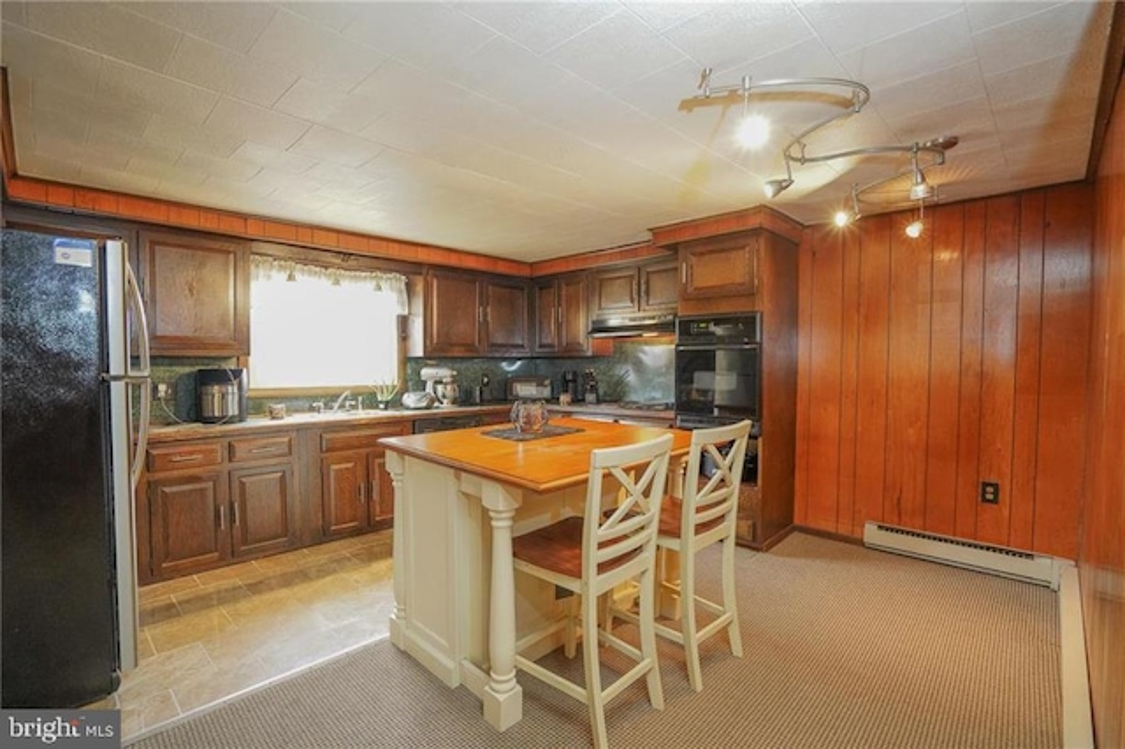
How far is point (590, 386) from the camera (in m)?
5.21
